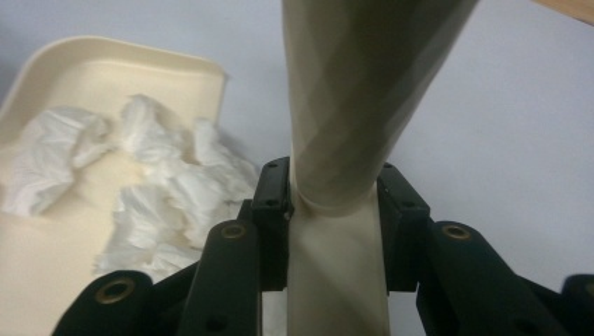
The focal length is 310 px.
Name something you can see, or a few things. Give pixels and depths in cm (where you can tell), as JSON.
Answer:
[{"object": "brush handle", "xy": [336, 266], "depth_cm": 7.7}, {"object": "pan", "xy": [69, 77], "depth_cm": 20.6}, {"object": "tabletop", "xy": [505, 126], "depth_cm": 21.0}, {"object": "cream cone", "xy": [364, 90]}]

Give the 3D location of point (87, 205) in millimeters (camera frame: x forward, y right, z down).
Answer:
(174, -120, 22)

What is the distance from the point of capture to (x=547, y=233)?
18.2cm

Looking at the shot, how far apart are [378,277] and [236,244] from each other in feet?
0.119

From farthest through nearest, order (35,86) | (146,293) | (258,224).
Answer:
(35,86), (258,224), (146,293)

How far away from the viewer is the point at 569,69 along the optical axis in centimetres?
23.3

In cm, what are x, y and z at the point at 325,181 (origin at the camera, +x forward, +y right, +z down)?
(7.0, 0.7, 0.3)

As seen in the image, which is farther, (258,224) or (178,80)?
(178,80)

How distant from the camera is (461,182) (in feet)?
0.630

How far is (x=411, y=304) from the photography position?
0.535ft

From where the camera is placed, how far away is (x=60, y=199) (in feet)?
0.572

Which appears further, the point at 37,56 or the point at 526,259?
the point at 37,56

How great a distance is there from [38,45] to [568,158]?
14.80 inches

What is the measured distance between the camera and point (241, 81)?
0.701 feet

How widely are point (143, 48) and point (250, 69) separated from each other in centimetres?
7.6

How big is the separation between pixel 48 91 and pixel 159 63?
7.3 cm

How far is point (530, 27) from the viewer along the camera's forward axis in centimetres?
24.9

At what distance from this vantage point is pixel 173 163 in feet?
0.610
